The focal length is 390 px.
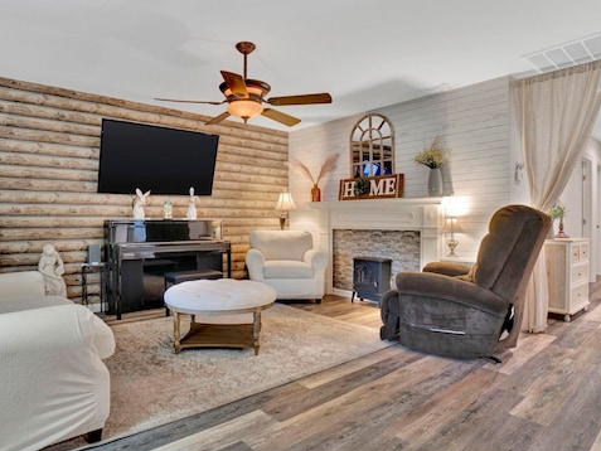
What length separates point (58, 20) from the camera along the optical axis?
9.07 ft

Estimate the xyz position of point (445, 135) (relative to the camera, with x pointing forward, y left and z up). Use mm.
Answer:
(4674, -1643, 1036)

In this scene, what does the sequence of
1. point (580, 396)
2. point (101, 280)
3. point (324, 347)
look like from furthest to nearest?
point (101, 280)
point (324, 347)
point (580, 396)

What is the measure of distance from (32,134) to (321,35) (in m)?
3.22

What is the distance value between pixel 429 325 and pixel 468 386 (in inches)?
23.7

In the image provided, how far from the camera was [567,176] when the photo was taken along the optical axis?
4.04 m

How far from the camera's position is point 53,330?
1.62 m

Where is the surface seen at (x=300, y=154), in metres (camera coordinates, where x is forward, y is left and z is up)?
(6.39, 0.03, 1.16)

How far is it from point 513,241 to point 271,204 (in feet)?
12.8

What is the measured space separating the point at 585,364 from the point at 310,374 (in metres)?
2.11

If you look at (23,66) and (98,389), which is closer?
(98,389)

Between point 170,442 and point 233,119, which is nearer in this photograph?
point 170,442

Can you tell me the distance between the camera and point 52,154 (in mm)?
4086

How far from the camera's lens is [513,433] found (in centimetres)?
211

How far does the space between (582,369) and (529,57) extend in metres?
2.70

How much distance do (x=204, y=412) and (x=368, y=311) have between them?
2.88 metres

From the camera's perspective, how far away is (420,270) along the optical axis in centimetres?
484

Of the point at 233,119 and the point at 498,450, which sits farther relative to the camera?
the point at 233,119

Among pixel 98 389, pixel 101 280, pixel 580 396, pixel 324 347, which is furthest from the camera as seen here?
pixel 101 280

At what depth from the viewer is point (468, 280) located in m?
3.27

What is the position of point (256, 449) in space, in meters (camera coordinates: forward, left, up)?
(1.85, 0.22, -1.08)

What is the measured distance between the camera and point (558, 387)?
272cm

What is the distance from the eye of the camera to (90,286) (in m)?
4.39
